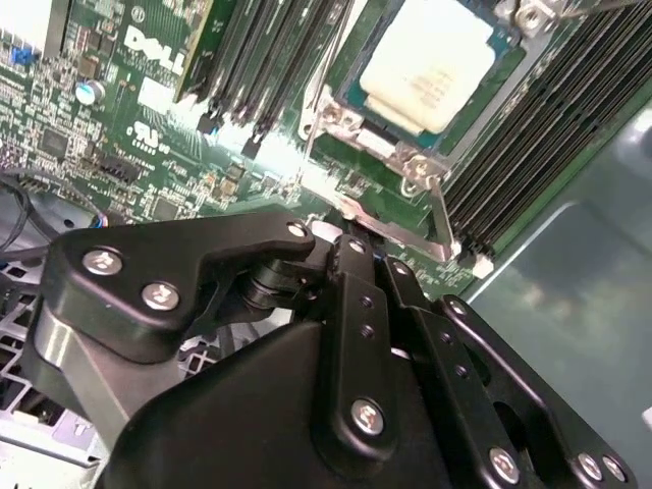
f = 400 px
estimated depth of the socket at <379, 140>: 18 cm.
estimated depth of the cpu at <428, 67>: 16 cm.
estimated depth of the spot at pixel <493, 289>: 21 cm.
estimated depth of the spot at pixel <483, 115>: 18 cm.
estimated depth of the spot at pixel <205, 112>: 17 cm.
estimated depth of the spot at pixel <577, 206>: 18 cm.
